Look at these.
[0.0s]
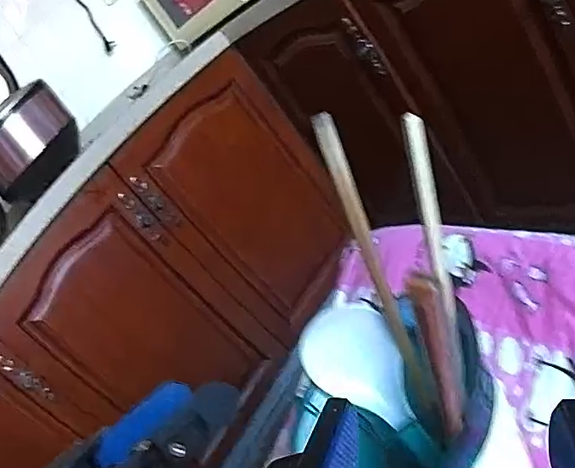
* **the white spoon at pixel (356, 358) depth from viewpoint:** 28 cm
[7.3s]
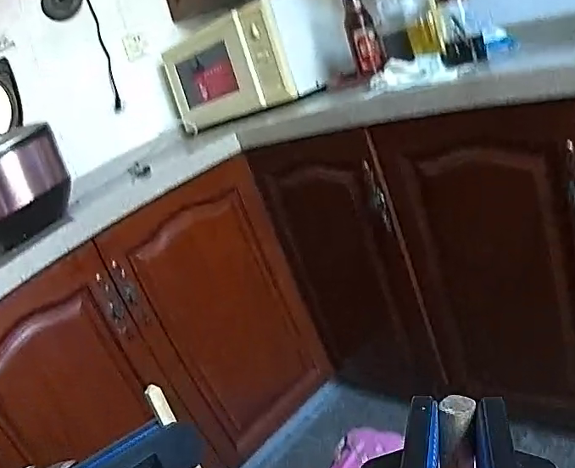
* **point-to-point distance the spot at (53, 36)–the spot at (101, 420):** 111 cm
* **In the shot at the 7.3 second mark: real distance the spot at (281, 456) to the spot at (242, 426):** 17 cm
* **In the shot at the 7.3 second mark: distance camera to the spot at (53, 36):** 143 cm
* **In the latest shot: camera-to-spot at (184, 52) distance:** 152 cm
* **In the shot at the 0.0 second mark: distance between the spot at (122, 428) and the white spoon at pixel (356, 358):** 13 cm
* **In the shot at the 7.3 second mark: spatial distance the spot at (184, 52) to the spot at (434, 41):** 80 cm
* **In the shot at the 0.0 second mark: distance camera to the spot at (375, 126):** 116 cm
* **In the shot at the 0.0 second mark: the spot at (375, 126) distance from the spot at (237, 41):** 41 cm
